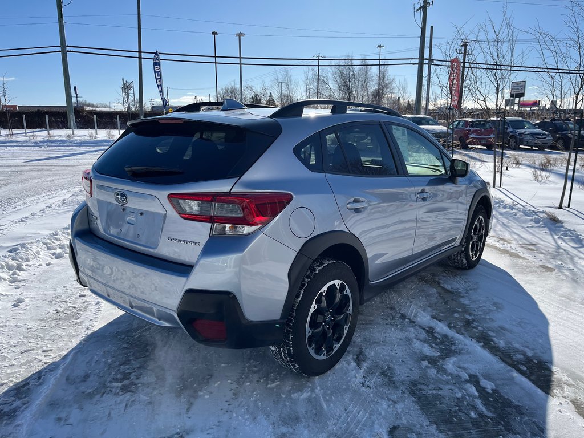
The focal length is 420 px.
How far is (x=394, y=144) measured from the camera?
3.55m

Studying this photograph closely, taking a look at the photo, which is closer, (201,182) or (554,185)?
(201,182)

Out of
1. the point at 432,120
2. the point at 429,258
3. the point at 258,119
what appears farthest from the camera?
the point at 432,120

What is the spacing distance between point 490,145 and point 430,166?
20.2 m

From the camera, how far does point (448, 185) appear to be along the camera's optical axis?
13.2 ft

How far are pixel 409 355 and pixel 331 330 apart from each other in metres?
0.69

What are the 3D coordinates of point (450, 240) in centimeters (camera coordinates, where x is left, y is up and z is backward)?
(-159, -22, -424)

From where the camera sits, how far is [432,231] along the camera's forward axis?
3854 millimetres

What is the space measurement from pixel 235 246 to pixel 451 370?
1.80 meters

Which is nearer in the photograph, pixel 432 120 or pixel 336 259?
pixel 336 259

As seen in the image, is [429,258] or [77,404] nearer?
[77,404]

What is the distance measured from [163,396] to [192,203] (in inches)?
48.3

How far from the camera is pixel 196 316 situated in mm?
2250

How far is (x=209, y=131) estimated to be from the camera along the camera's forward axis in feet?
8.51

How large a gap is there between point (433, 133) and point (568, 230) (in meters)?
12.3

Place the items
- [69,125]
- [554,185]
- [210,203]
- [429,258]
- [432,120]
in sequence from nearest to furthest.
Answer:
[210,203]
[429,258]
[554,185]
[432,120]
[69,125]

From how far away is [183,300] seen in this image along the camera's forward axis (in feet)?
7.41

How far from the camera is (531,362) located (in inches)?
119

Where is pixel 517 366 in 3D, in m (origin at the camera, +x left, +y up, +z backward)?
(-1.59, -1.04, -2.98)

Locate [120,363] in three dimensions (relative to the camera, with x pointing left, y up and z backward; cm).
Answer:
(119, -99, -291)

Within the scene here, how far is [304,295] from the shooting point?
8.25 ft

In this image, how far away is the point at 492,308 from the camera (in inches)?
153

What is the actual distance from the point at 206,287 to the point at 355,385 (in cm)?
123
